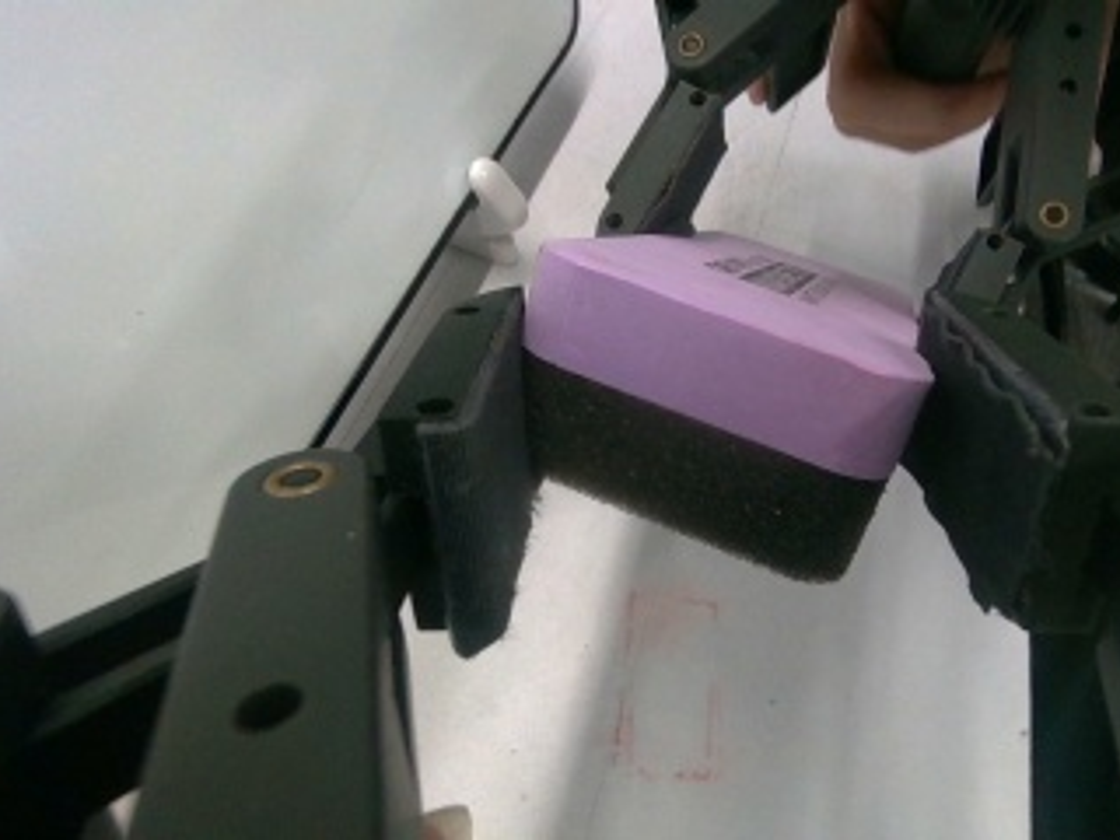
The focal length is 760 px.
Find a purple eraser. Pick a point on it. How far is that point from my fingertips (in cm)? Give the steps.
Where the fingertips would meet: at (709, 387), depth ~ 10.8 cm
Purple eraser: at (708, 323), depth ~ 9.9 cm
Forward = object depth - fingertip depth = 9.9 - 10.8 = -0.9 cm
Right of the fingertips ~ 0.0 cm
Down from the fingertips ~ -0.8 cm
Straight-line distance = sqrt(forward**2 + right**2 + down**2) = sqrt((-0.9)**2 + 0.0**2 + (-0.8)**2) = 1.2 cm
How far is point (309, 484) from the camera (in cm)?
8.0
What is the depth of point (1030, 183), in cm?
13.0
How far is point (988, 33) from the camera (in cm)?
17.9
